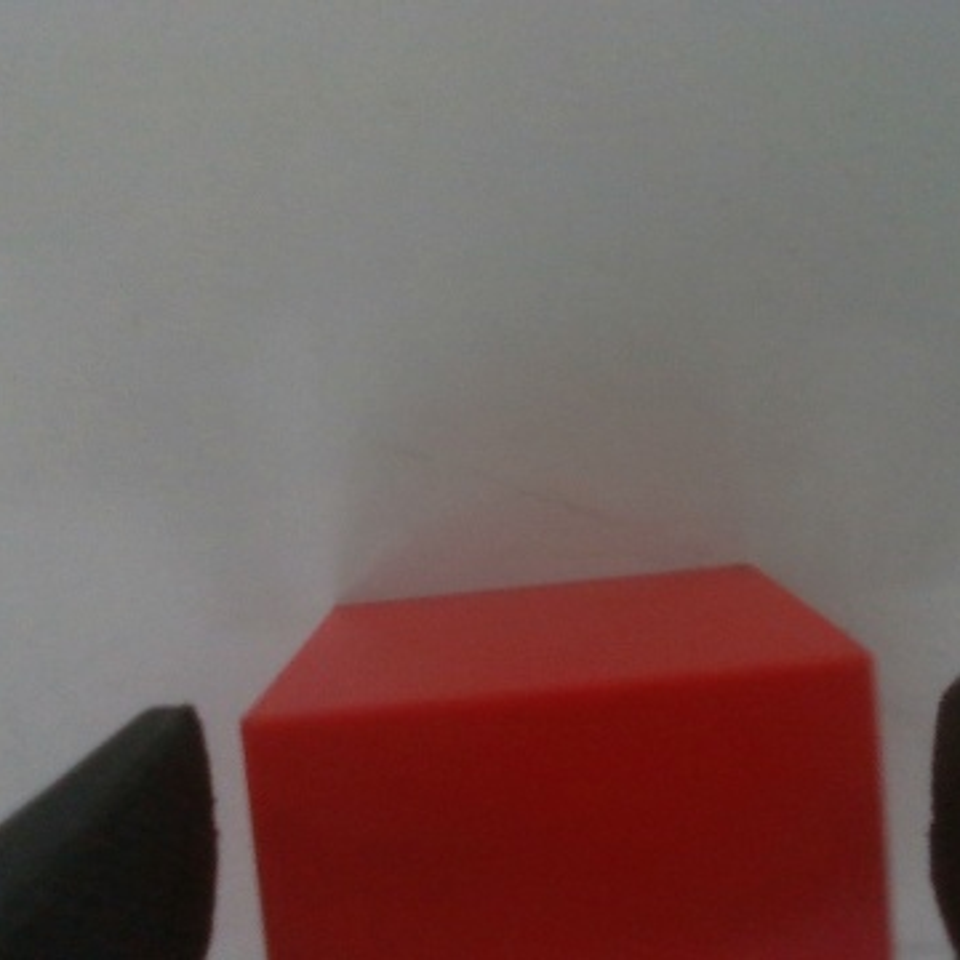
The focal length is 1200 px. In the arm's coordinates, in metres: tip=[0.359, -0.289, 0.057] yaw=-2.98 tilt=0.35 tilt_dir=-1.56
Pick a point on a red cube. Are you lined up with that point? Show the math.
Red cube: pixel (558, 788)
Spot straight below the gripper: (597, 776)
Error right in the image ≈ -0.005 m
Error up in the image ≈ 0.003 m
Image right, in the arm's axes = (cos(yaw), sin(yaw)) = (cos(-2.98), sin(-2.98)) = (-0.987, -0.161)
Image up, in the arm's axes = (-sin(yaw), cos(yaw)) = (0.161, -0.987)
Move = error right × image right + error up × image up = -0.005 × (-0.987, -0.161) + 0.003 × (0.161, -0.987) = (0.005, -0.002) m
Goal = tip + move = (0.359, -0.289) + (0.005, -0.002) = (0.364, -0.291) m
Length of the move = √(0.005² + (-0.002)²) = 0.005 m
Lined up (within 0.02 m)? 0.005 < 0.02, so yes
